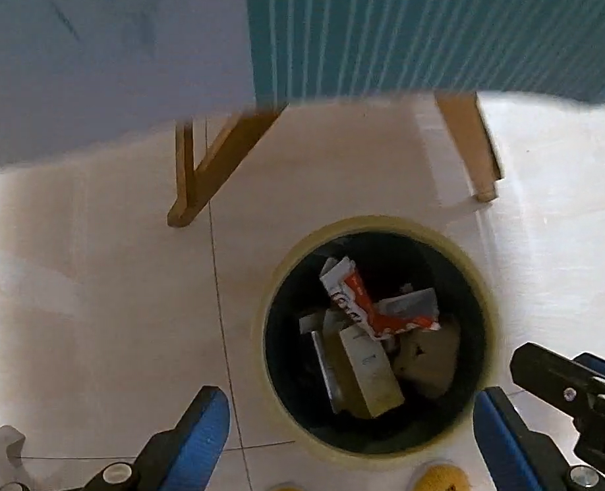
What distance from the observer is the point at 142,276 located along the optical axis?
0.625 metres

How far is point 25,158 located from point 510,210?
0.702 meters

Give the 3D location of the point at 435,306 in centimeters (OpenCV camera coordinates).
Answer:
(14.6, 6.6, 42.8)

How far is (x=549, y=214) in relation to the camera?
2.104ft

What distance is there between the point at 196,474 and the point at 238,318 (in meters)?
0.523

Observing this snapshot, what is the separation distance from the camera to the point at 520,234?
631 mm

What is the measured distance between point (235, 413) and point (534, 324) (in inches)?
19.95

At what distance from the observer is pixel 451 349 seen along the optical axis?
40.4cm

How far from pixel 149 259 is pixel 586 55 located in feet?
2.108

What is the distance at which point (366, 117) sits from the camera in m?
0.691

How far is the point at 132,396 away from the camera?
574 mm

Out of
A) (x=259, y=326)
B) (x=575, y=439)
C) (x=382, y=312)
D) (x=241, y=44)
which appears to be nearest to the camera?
(x=241, y=44)

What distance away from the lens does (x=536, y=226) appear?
63.5cm

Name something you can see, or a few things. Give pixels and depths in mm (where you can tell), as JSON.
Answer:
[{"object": "bin", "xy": [283, 371]}, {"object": "floor", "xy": [52, 305], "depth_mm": 613}, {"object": "cream box", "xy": [372, 378], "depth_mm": 451}, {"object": "red-and-white carton", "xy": [358, 305], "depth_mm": 441}]

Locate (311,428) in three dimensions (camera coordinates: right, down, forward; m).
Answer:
(0.006, 0.172, 0.358)

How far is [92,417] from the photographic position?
1.850 ft

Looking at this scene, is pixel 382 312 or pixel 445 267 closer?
pixel 445 267

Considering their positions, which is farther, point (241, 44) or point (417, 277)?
point (417, 277)
